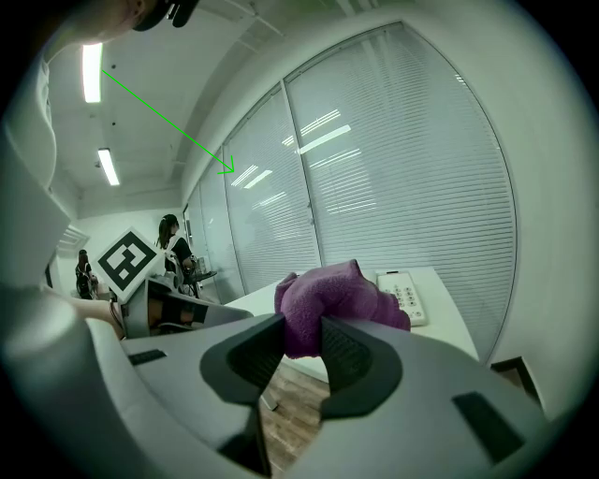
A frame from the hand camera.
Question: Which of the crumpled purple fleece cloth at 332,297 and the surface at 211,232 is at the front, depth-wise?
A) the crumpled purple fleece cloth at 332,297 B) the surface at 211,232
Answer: A)

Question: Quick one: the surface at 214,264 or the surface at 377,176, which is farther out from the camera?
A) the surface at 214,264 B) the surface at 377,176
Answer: A)

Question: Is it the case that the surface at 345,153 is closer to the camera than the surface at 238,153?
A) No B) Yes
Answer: B)

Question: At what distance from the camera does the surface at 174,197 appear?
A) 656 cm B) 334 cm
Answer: B)

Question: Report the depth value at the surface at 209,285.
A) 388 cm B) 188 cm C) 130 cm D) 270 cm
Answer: D)

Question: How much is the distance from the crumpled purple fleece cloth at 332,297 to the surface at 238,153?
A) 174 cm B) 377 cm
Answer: A)

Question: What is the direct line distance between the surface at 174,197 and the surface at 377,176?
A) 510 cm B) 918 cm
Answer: A)

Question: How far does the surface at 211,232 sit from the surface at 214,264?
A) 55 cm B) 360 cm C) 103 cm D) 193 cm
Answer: A)

